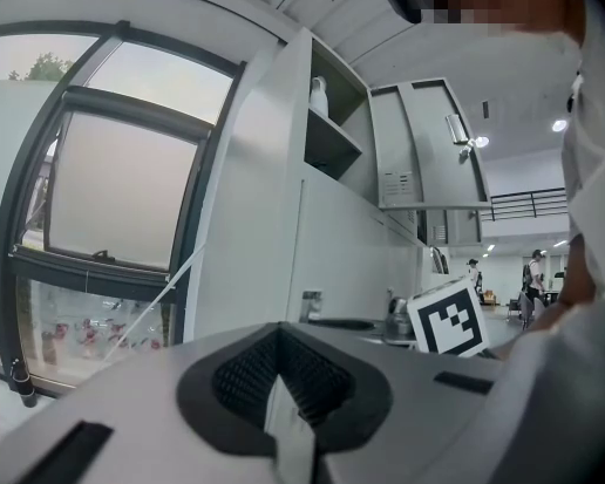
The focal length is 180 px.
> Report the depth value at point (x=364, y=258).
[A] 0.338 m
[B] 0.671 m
[A]
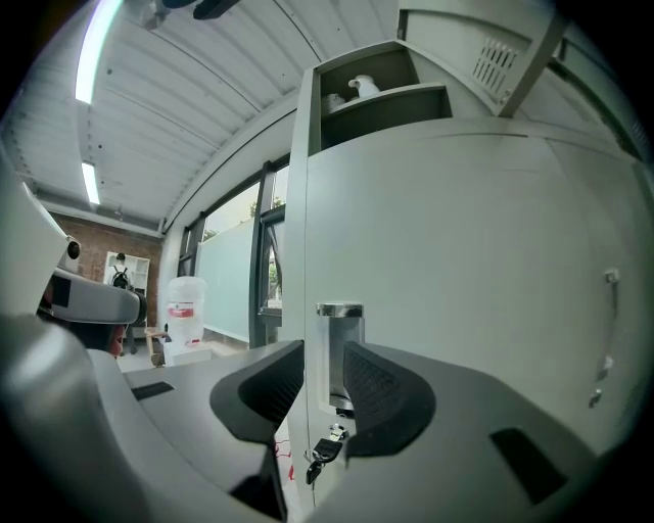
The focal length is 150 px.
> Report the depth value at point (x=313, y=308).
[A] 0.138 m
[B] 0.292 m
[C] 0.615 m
[A]
